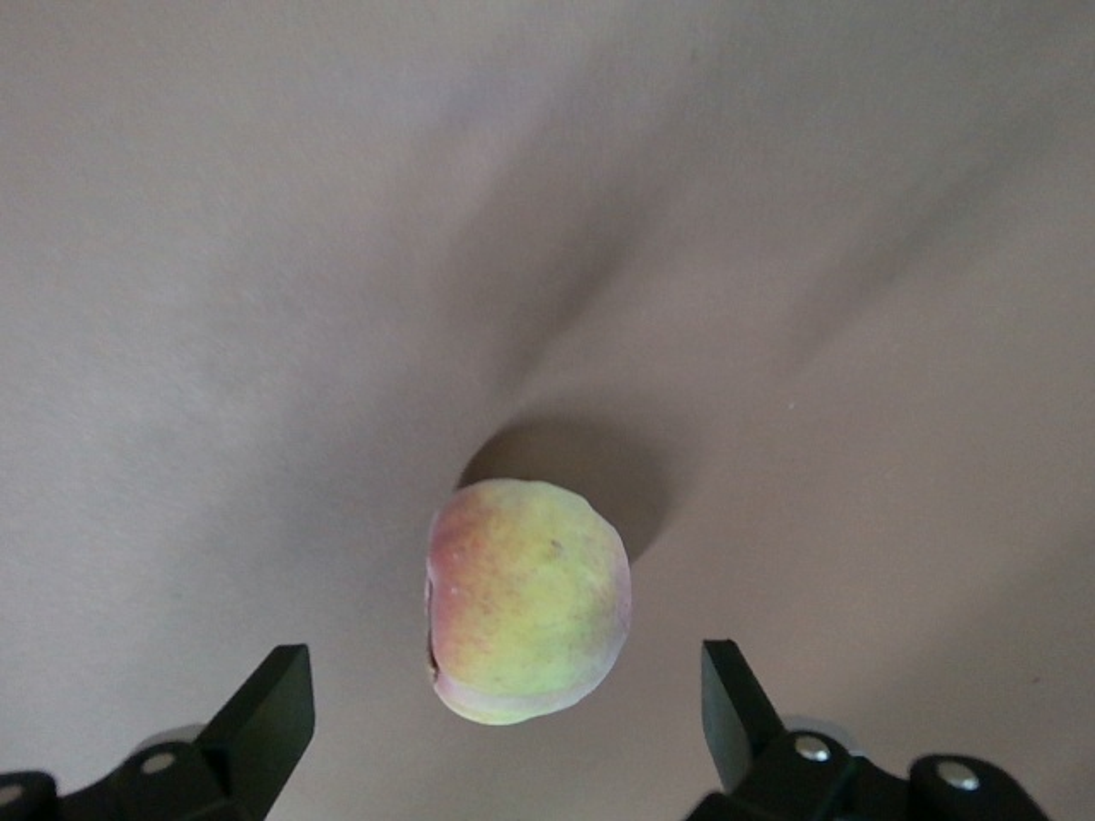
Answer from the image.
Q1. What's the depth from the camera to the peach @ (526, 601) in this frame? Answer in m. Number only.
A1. 0.201

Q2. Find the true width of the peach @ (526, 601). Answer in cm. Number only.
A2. 6.7

